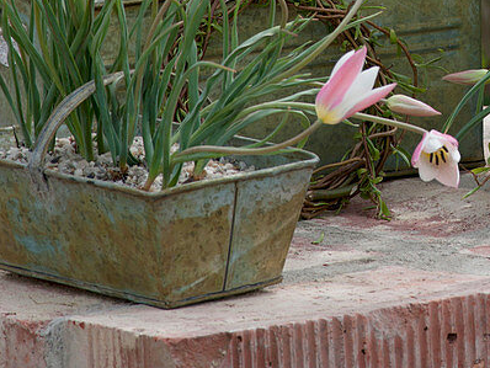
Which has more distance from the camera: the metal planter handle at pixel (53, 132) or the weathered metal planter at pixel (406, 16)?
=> weathered metal planter
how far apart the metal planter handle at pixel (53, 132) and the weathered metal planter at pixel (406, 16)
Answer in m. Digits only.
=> 0.34
